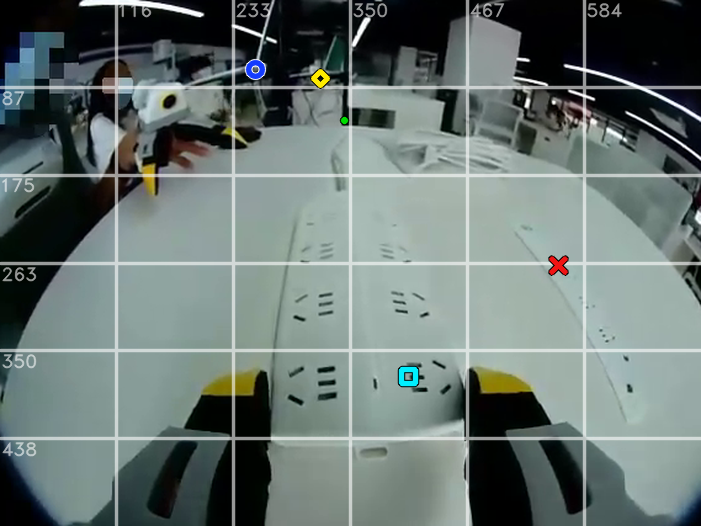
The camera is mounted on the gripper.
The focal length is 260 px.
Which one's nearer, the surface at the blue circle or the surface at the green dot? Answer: That's the surface at the blue circle.
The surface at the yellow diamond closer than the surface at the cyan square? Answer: No.
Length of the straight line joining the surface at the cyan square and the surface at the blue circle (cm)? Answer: roughly 87.5 cm
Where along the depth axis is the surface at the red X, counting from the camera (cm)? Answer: About 21.7 cm.
